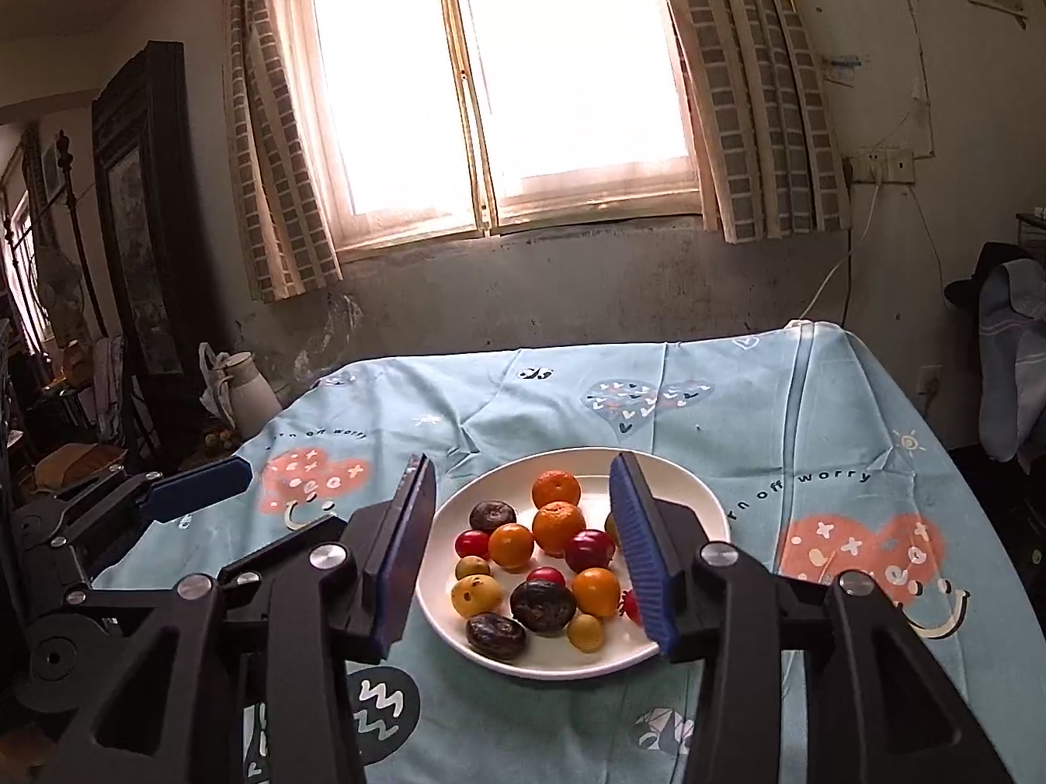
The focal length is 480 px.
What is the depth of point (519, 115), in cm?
109.1
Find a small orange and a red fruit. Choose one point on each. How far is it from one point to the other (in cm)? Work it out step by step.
Small orange: pixel (561, 518), depth ≈ 37.4 cm
Red fruit: pixel (591, 547), depth ≈ 34.1 cm
Gap in the image plane ≈ 2.5 cm
Depth gap = 37.4 − 34.1 = 3.3 cm
Total distance = √(gap in the image plane² + depth gap²) = √(2.5² + 3.3²) = 4.1 cm
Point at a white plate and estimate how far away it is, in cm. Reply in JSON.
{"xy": [552, 659], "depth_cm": 28.0}
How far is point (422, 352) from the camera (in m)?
1.392
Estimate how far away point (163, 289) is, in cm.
133.1
